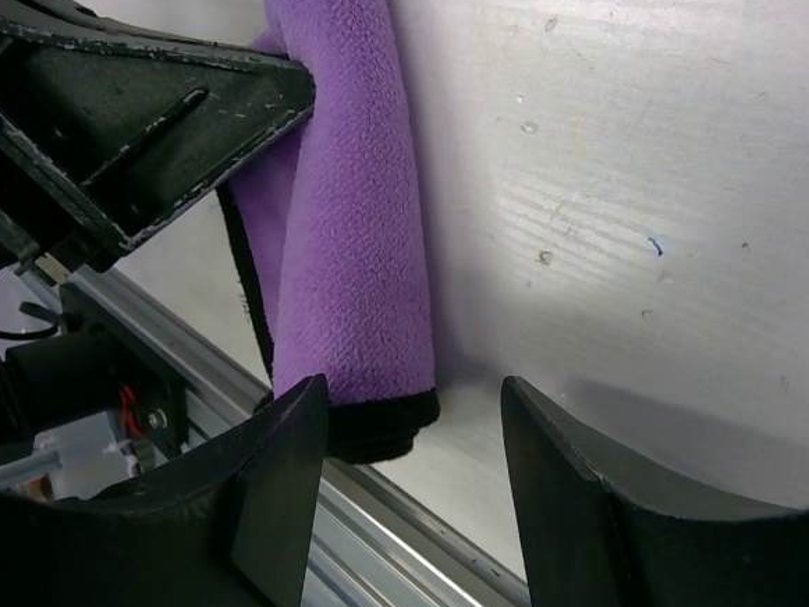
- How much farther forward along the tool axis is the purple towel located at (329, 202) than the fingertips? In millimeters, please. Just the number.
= 48
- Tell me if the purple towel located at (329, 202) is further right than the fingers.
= no
